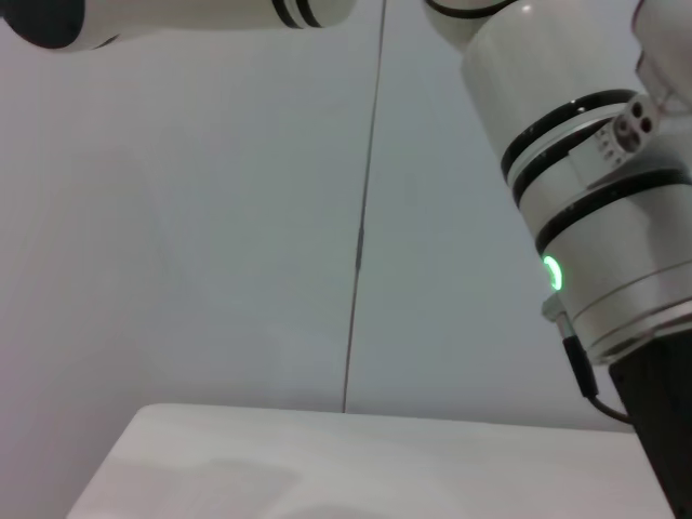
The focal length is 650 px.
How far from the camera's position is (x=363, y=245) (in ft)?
2.234

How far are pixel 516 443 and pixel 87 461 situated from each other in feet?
1.451

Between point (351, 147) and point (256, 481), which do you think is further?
point (351, 147)

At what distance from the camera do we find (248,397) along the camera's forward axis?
0.689 meters

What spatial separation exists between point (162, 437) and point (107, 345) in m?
0.125

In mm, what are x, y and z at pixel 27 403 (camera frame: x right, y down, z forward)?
(-329, 143, 669)

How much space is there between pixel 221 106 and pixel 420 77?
20.3 centimetres

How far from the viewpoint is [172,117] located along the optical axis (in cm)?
64.4

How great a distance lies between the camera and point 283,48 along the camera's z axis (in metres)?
0.649

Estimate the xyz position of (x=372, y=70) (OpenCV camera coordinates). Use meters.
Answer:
(0.019, -0.194, 0.663)

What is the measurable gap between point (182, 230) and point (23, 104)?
0.612 ft

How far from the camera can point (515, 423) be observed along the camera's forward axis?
2.418 feet

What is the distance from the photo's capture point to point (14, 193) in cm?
63.9

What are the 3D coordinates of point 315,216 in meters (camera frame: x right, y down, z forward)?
(-0.039, -0.048, 0.672)

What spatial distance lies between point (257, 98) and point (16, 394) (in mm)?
384

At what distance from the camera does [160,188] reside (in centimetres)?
65.2

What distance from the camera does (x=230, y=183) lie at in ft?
2.160

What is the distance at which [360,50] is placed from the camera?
0.659 m

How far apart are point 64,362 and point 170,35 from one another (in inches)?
13.44

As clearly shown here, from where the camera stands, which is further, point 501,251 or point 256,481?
point 501,251
